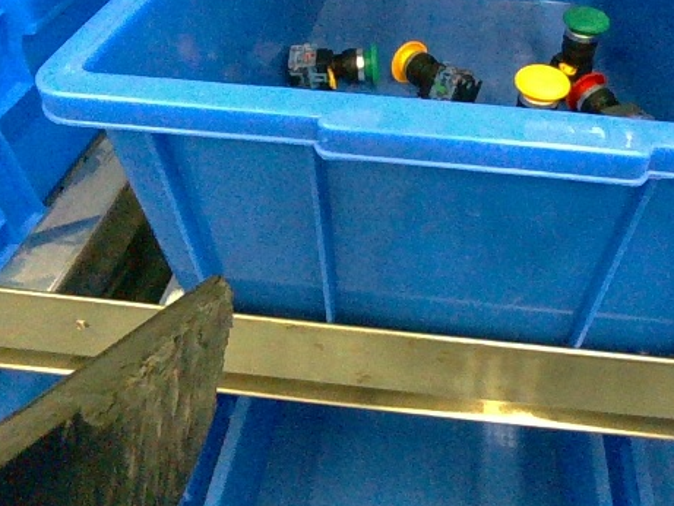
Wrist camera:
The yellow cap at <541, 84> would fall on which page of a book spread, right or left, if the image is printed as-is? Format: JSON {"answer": "right"}
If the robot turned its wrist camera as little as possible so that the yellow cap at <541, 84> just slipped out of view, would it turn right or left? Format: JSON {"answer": "left"}
